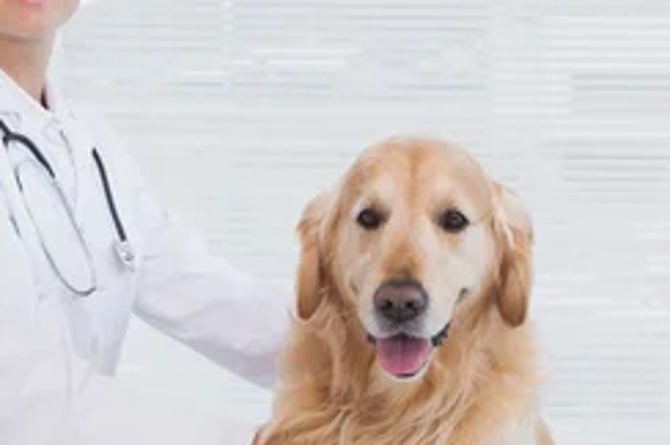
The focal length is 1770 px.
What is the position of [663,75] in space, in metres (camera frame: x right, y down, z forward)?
(0.68, -0.30, 3.65)

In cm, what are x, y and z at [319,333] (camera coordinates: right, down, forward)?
(-1, 10, 166)

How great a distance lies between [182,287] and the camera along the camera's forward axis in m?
2.20

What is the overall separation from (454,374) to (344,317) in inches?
4.6

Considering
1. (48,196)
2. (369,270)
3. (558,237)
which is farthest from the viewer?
(558,237)

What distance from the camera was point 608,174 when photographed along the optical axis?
366cm

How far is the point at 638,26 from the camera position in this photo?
364cm

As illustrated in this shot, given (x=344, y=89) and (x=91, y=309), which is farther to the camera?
(x=344, y=89)

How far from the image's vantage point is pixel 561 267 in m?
3.64

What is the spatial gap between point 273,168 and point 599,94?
690 mm

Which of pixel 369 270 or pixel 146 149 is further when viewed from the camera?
pixel 146 149

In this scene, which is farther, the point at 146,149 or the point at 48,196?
the point at 146,149

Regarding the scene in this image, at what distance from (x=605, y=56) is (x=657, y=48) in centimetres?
11

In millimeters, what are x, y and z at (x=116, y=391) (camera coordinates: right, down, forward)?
(-213, 166, 1746)

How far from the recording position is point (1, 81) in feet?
6.51

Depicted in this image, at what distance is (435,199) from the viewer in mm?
1585

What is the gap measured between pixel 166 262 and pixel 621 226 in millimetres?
1650

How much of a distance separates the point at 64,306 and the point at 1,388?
0.21 m

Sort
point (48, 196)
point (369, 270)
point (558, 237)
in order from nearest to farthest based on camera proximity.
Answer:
point (369, 270) < point (48, 196) < point (558, 237)

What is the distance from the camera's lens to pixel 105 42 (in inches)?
145

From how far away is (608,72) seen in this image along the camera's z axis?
12.0 ft

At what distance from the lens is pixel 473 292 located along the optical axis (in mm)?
1615

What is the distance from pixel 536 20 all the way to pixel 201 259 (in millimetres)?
1611
